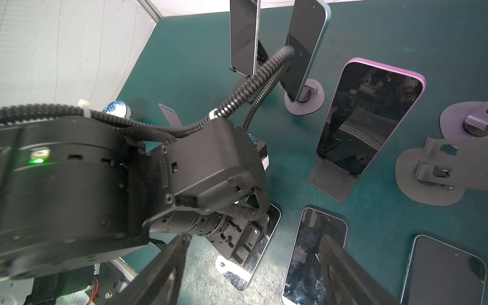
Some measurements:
Is it the phone stand @ (x=309, y=103) or the blue-edged phone @ (x=310, y=15) that is closer to the gripper's fingertips? Answer: blue-edged phone
Suppose the pink phone @ (x=378, y=91) doesn't move. Would the phone stand @ (x=309, y=103) have to travel farther from the camera or closer to the camera to reach it? Answer: closer
Quick question: does the pink phone @ (x=378, y=91) need to move left to line up with the motionless gripper? True or false? Answer: True
To reach the pink phone @ (x=378, y=91), which vertical direction in the picture must the blue-edged phone @ (x=310, y=15) travel? Answer: down
